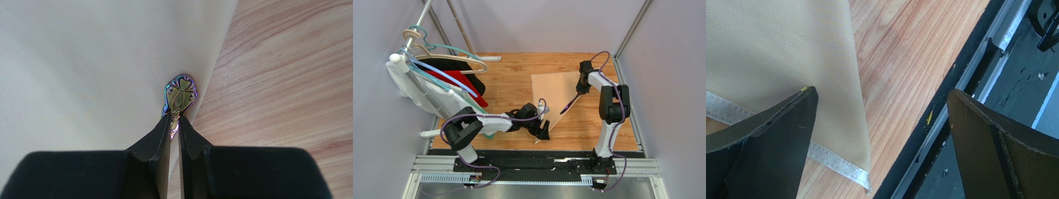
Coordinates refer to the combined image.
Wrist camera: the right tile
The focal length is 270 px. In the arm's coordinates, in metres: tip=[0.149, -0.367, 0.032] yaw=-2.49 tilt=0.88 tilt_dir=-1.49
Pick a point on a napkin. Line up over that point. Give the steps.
Napkin: at (736, 3)
Spot straight below the gripper: (857, 85)
Gap right in the image ≈ -0.065 m
Gap up in the image ≈ 0.048 m
Image right, in the arm's axes = (cos(yaw), sin(yaw)) = (cos(-2.49), sin(-2.49)) = (-0.795, -0.606)
Image up, in the arm's axes = (-sin(yaw), cos(yaw)) = (0.606, -0.795)
Move = gap right * image right + gap up * image up = -0.065 * (-0.795, -0.606) + 0.048 * (0.606, -0.795) = (0.081, 0.001) m
Target = tip + move = (0.149, -0.367) + (0.081, 0.001) = (0.230, -0.366) m
Distance to move = sqrt(0.081^2 + 0.001^2) = 0.081 m
Lined up to begin with (within 0.02 m)? 0.081 >= 0.02, so no
